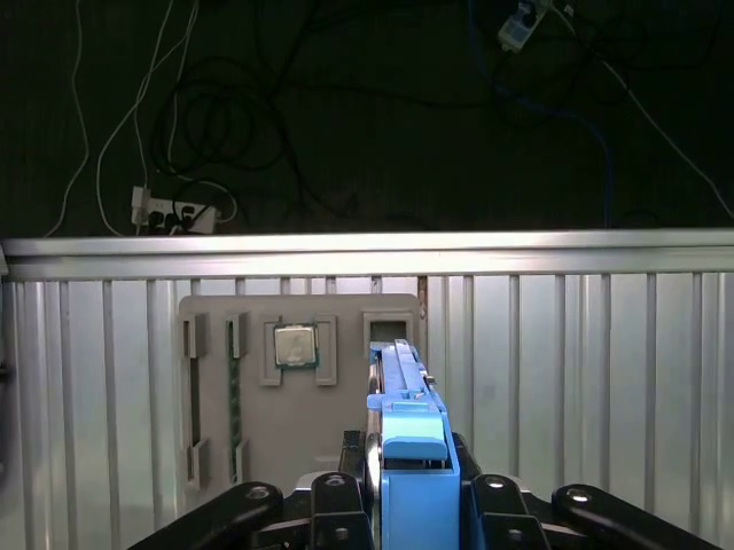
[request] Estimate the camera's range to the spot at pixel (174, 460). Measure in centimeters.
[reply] Approximately 40.3 centimeters.
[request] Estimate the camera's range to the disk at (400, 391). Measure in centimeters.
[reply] Approximately 15.1 centimeters.
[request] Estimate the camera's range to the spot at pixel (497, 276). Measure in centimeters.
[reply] Approximately 39.4 centimeters.
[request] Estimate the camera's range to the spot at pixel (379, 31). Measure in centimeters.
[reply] Approximately 119.5 centimeters.
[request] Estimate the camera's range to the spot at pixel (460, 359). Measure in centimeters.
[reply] Approximately 39.7 centimeters.
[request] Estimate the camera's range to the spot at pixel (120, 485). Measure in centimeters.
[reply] Approximately 40.4 centimeters.
